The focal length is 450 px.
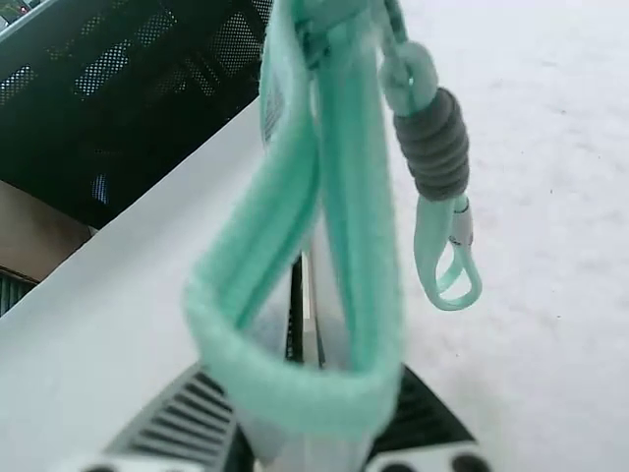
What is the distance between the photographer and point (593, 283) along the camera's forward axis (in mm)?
205

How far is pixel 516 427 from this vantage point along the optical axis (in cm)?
19.0

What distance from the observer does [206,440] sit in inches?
3.19

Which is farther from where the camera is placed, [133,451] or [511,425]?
[511,425]

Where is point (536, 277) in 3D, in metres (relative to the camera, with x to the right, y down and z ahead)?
(0.111, 0.022, 0.216)

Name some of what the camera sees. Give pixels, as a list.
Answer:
- mint-green pouch (324, 246)
- white desk (550, 197)

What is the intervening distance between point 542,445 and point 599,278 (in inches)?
3.11

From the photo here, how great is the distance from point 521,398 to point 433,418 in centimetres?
13.5

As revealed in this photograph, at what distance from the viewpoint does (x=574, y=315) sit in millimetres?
201

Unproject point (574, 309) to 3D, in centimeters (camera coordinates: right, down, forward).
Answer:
(12.2, 3.5, 20.3)

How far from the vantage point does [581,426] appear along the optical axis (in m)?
0.181

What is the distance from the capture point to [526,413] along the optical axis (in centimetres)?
19.0

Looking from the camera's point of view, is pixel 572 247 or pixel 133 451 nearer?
pixel 133 451

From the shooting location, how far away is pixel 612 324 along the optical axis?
19.4 centimetres

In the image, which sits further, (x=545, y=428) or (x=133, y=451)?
(x=545, y=428)

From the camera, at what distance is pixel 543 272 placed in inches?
8.50

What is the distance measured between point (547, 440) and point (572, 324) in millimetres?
51
